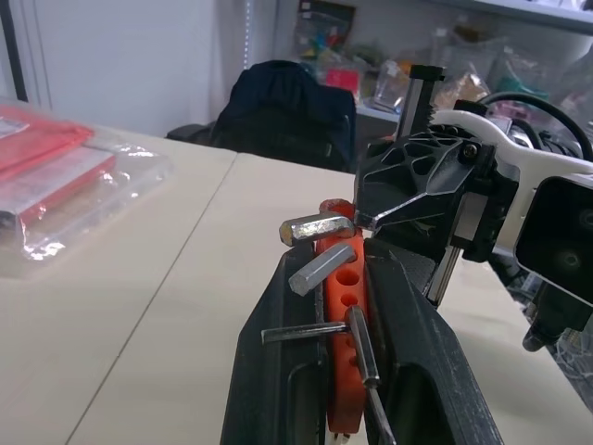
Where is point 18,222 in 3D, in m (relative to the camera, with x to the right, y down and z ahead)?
(-0.250, -0.002, 0.326)

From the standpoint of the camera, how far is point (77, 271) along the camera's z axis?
335 mm

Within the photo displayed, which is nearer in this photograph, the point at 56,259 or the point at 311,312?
the point at 311,312

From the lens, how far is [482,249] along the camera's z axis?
141 mm

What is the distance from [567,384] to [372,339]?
367 millimetres

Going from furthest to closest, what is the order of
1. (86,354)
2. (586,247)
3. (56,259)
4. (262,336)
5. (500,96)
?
(56,259), (86,354), (500,96), (586,247), (262,336)

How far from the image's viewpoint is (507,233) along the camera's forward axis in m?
0.147

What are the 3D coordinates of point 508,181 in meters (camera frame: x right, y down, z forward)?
(0.077, -0.016, 0.132)

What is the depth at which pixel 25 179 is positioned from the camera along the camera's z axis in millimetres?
369

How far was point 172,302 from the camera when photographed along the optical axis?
0.325m

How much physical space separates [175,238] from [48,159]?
0.165 meters

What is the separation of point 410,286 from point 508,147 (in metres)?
0.105

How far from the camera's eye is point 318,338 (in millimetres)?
62

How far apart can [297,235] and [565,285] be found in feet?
0.391

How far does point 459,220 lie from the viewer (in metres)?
0.140

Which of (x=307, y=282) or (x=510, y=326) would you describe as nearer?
(x=307, y=282)

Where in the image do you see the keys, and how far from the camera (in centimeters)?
(321, 269), 6.9 centimeters

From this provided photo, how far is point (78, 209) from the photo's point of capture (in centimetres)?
37.9
